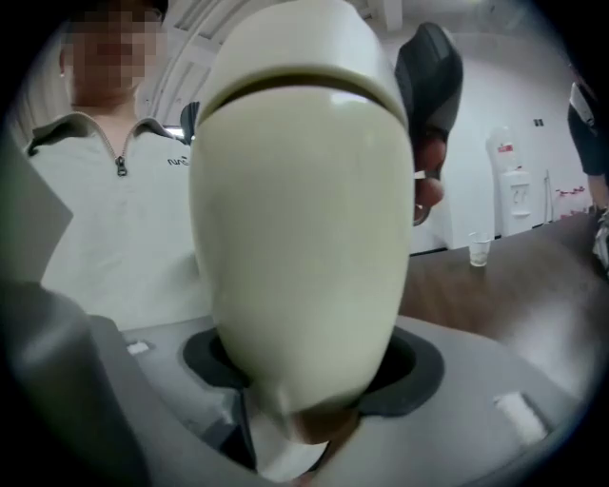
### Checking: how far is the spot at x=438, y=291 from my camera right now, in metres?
0.315m

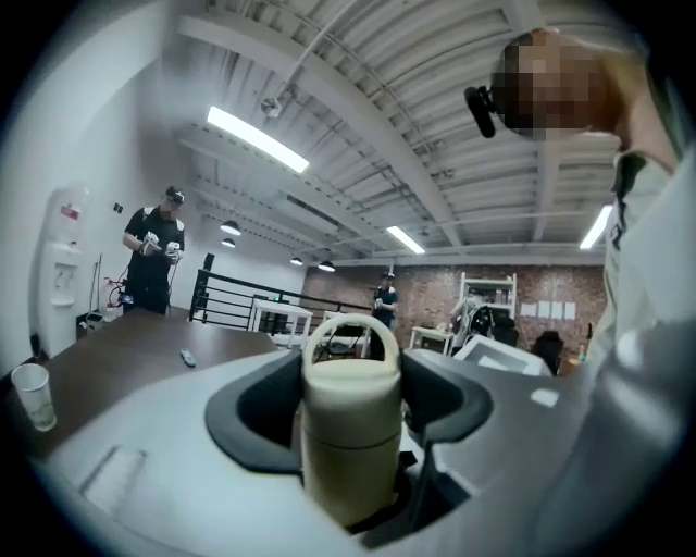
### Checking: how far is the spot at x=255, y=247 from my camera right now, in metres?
4.844m

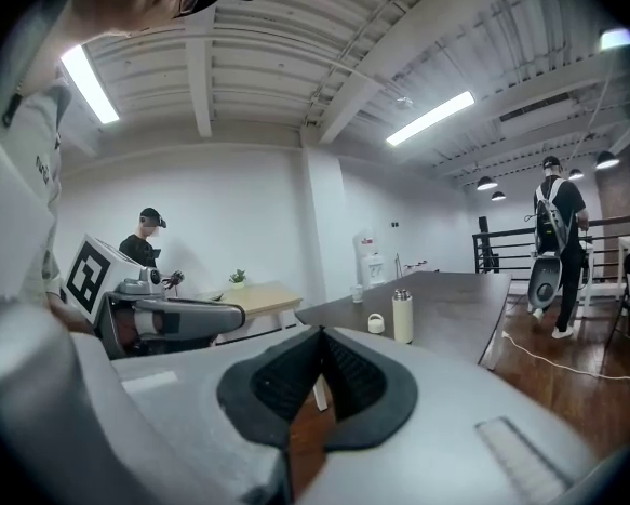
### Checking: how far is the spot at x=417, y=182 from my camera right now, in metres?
3.106m

